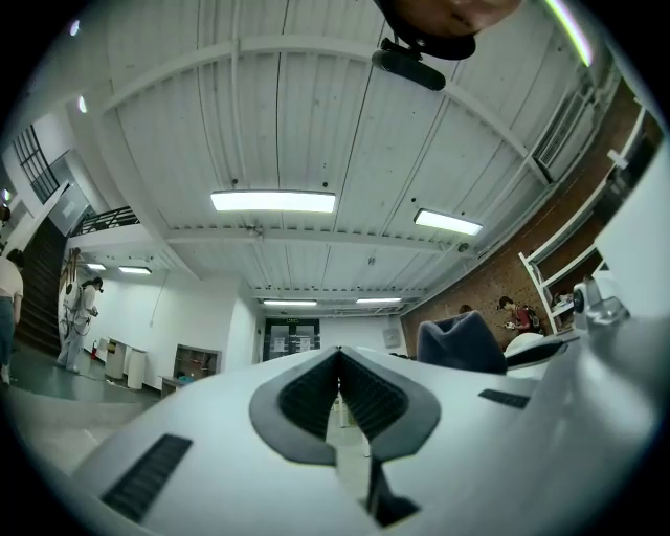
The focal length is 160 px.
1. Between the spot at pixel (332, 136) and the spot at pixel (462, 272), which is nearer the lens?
the spot at pixel (332, 136)
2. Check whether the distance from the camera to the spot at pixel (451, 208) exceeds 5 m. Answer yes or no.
no
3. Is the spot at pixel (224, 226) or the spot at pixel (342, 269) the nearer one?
the spot at pixel (224, 226)
